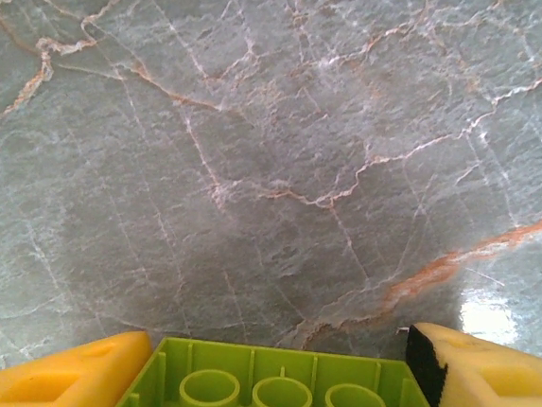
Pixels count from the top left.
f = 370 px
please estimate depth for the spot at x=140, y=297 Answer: 97 millimetres
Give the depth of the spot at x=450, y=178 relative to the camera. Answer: 87 millimetres
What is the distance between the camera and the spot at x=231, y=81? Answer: 88 millimetres
